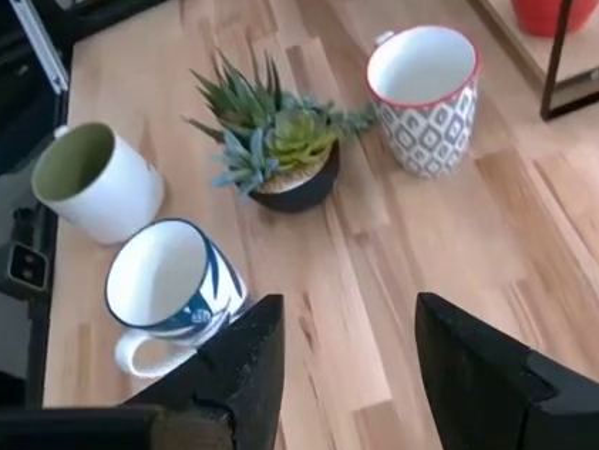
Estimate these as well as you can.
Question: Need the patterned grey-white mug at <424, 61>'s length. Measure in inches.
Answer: 4.8 in.

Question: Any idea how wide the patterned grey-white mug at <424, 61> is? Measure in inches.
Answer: 3.0 in.

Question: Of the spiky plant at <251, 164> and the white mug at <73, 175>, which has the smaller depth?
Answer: The spiky plant.

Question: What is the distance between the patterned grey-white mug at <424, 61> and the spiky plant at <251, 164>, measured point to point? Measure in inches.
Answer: 6.5 in.

